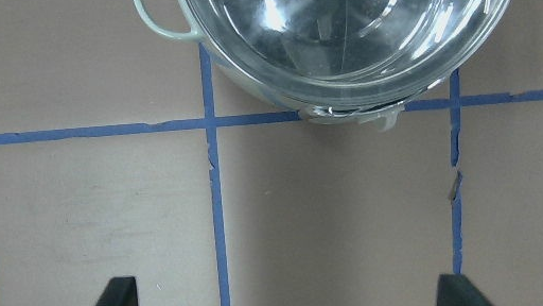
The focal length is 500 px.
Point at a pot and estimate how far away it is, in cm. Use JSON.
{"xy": [337, 17], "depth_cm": 44.1}
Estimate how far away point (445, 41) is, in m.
0.355
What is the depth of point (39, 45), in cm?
47.2
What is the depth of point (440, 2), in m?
0.393
